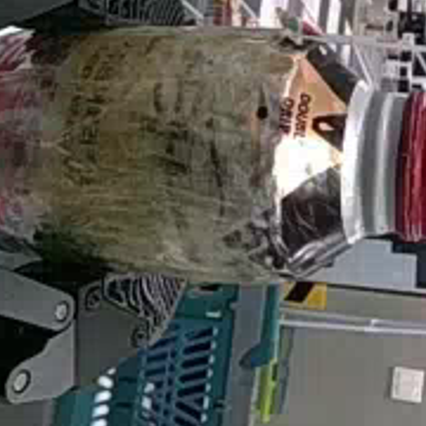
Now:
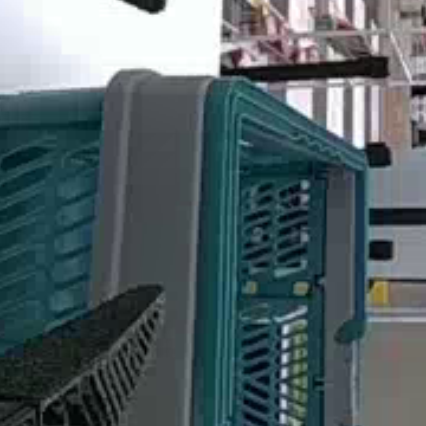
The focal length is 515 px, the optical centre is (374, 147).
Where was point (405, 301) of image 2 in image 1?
[342, 308]
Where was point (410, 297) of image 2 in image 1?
[347, 304]
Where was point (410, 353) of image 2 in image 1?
[342, 359]
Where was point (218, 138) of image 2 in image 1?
moved
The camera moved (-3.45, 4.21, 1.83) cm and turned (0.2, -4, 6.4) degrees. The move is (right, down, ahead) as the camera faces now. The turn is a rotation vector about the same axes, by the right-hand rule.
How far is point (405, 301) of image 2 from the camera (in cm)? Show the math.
Same point in image 1: (342, 308)
Lens distortion: small
Without the rotation = (342, 308) rotated by (-0.2, 4, -6.4) degrees = (396, 310)
Shift in x = 396 - 405 = -9 px, too small to triangulate
Depth by eye ~ 214.3 cm
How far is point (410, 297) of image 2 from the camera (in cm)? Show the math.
Same point in image 1: (347, 304)
Lens distortion: small
Without the rotation = (347, 304) rotated by (-0.2, 4, -6.4) degrees = (401, 306)
Shift in x = 401 - 410 = -9 px, too small to triangulate
Depth by eye ~ 214.2 cm
